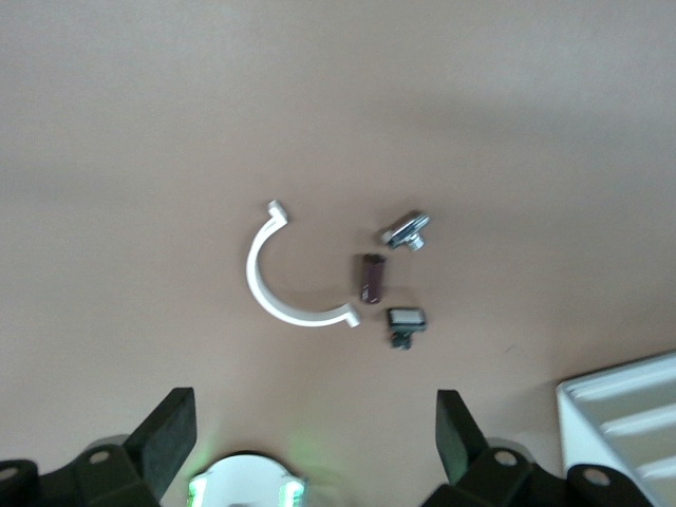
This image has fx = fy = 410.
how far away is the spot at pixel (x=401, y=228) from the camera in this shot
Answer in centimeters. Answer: 51 cm.
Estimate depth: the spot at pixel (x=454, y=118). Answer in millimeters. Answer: It's 469 mm away.
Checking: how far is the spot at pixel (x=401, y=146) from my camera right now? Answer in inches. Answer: Roughly 19 in.
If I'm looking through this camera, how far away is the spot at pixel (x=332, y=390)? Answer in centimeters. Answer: 64 cm or so.
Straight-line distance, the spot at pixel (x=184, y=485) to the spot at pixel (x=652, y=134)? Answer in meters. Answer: 0.88 m or so.
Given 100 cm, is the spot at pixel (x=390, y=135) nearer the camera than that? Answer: yes
